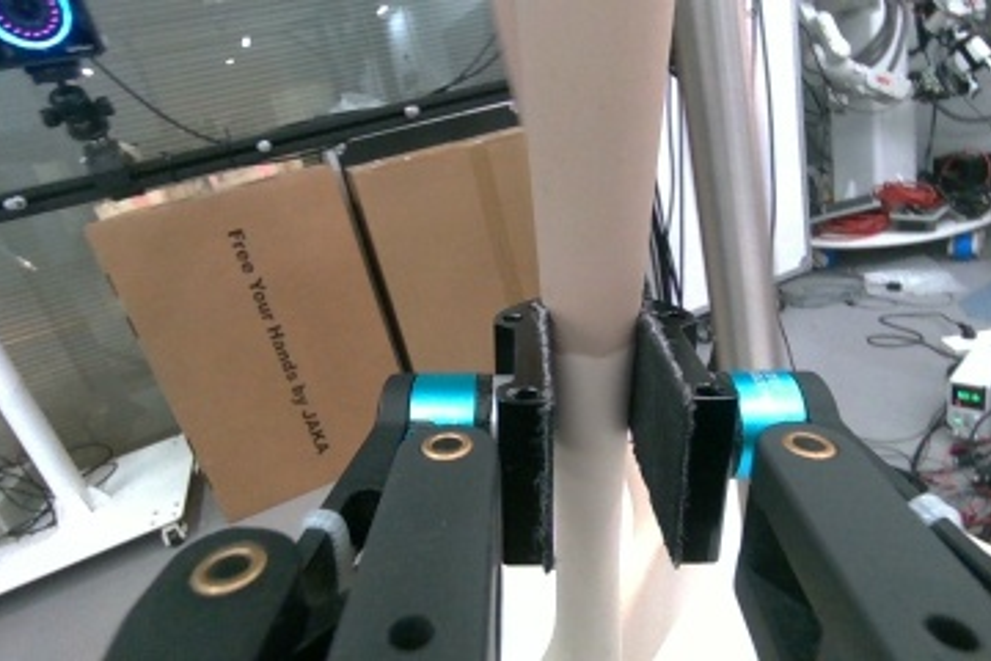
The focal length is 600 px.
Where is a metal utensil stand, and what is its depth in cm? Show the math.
Location: (722, 180)
Endpoints: (697, 187), (766, 180)
Apparent size = √((766 − 697)² + (187 − 180)²) = 69 px
True size ≈ 1.9 cm
Depth = focal length × true size / apparent size = 600 × 1.9 / 69 = 16.5 cm
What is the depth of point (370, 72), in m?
2.446
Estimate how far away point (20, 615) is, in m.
1.586
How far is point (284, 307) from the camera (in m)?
1.669
